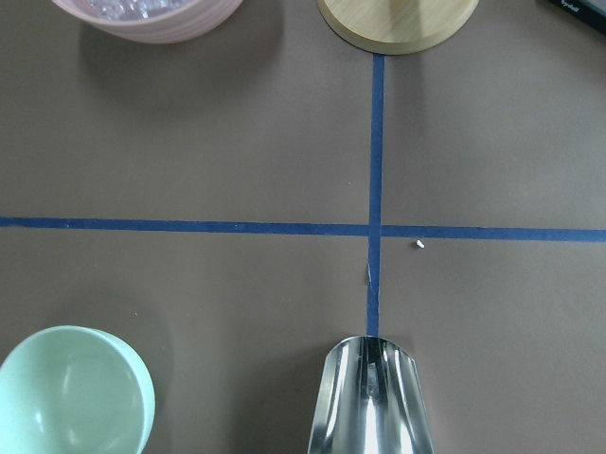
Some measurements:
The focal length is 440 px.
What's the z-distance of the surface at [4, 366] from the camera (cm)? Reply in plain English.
The surface at [4, 366] has a depth from the camera of 35.4 cm.

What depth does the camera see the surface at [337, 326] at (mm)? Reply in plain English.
The camera sees the surface at [337, 326] at a depth of 378 mm.

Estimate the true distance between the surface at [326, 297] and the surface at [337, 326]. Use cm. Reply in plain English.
The surface at [337, 326] lies at a distance from the surface at [326, 297] of about 2.7 cm.

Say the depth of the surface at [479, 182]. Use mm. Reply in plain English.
The camera sees the surface at [479, 182] at a depth of 372 mm.

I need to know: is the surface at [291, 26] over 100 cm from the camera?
no

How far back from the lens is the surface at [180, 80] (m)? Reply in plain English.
Measured from the camera, the surface at [180, 80] is 0.420 m away.

